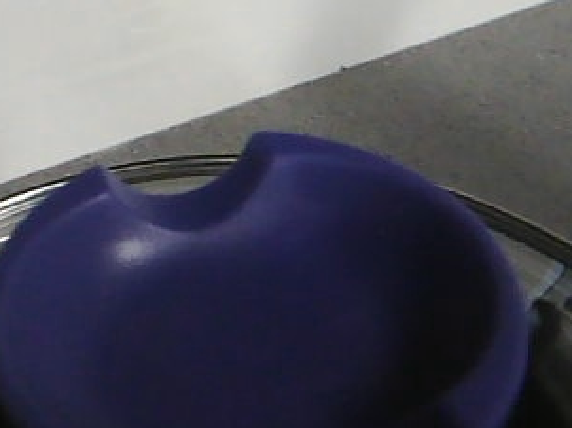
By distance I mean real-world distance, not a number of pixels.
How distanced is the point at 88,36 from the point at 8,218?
0.277 meters

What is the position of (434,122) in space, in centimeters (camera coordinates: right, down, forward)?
(9.0, -5.5, 56.4)

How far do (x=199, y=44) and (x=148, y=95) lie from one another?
0.040 metres

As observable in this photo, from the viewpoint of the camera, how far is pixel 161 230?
4.45 inches

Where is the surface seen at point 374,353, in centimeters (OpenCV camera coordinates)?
(1.0, 1.5, 10.7)

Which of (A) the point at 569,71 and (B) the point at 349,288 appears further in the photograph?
(A) the point at 569,71

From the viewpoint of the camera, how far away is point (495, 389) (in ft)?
0.316

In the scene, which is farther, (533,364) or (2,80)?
(2,80)

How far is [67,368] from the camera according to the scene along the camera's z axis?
10.1 cm

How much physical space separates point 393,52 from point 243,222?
0.517 m

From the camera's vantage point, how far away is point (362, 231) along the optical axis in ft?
0.374

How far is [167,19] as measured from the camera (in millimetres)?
479

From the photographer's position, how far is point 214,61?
1.706ft

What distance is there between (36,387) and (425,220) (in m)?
0.048

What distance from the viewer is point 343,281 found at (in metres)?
0.112

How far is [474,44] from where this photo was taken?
63.2 centimetres

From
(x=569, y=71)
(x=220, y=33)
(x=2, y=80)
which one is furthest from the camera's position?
(x=569, y=71)

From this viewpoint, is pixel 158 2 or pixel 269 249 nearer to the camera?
pixel 269 249

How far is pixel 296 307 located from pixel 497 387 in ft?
0.081

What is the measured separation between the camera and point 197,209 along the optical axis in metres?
0.115

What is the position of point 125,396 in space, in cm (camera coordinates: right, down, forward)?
(-1.7, 1.9, 10.2)

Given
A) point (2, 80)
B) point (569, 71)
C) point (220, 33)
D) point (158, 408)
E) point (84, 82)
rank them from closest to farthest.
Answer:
point (158, 408)
point (2, 80)
point (84, 82)
point (220, 33)
point (569, 71)

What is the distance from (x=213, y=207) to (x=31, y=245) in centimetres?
2.2
